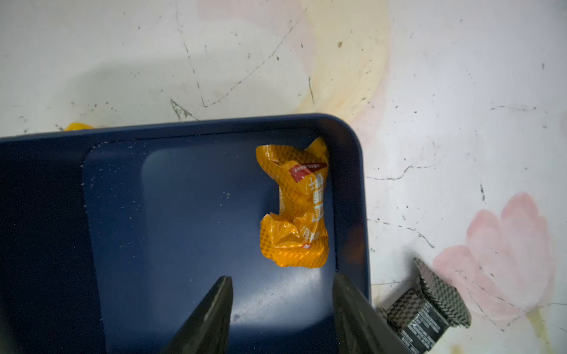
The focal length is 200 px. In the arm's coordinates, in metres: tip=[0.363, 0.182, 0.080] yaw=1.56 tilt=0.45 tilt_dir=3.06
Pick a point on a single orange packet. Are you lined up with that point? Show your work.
Single orange packet: pixel (294, 208)
Going straight down, the gripper lands at: (279, 254)
Gap right in the picture ≈ 0.011 m
Gap up in the picture ≈ 0.027 m
Picture right, in the arm's axes = (cos(yaw), sin(yaw)) = (cos(1.56), sin(1.56)) = (0.011, 1.000)
Picture up, in the arm's axes = (-sin(yaw), cos(yaw)) = (-1.000, 0.011)
Move = gap right · picture right + gap up · picture up = 0.011 · (0.011, 1.000) + 0.027 · (-1.000, 0.011) = (-0.027, 0.011) m
Target = tip + move = (0.363, 0.182) + (-0.027, 0.011) = (0.336, 0.193) m
Distance to move = √((-0.027)² + 0.011²) = 0.029 m
Lined up (within 0.02 m)? 0.029 ≥ 0.02, so no
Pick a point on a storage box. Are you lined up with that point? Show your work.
Storage box: pixel (168, 214)
Going straight down, the gripper lands at: (279, 254)
Gap right in the picture ≈ -0.083 m
Gap up in the picture ≈ 0.021 m
Picture right, in the arm's axes = (cos(yaw), sin(yaw)) = (cos(1.56), sin(1.56)) = (0.011, 1.000)
Picture up, in the arm's axes = (-sin(yaw), cos(yaw)) = (-1.000, 0.011)
Move = gap right · picture right + gap up · picture up = -0.083 · (0.011, 1.000) + 0.021 · (-1.000, 0.011) = (-0.022, -0.083) m
Target = tip + move = (0.363, 0.182) + (-0.022, -0.083) = (0.341, 0.099) m
Distance to move = √((-0.022)² + (-0.083)²) = 0.086 m
Lined up (within 0.02 m)? 0.086 ≥ 0.02, so no
